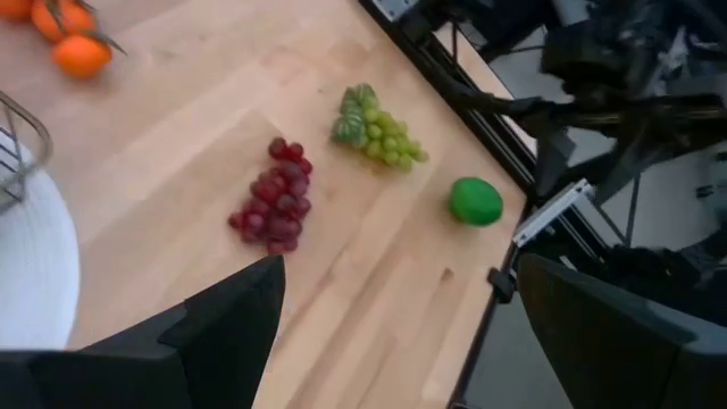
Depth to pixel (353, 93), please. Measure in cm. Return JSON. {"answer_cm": 48.0}
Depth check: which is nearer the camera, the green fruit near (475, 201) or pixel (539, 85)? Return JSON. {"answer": "green fruit near (475, 201)"}
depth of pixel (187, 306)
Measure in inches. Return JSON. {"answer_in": 2.8}
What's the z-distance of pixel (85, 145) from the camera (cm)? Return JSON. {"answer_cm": 33.1}
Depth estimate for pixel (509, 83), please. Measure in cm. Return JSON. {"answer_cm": 244.0}
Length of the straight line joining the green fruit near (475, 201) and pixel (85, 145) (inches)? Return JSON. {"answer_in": 17.8}
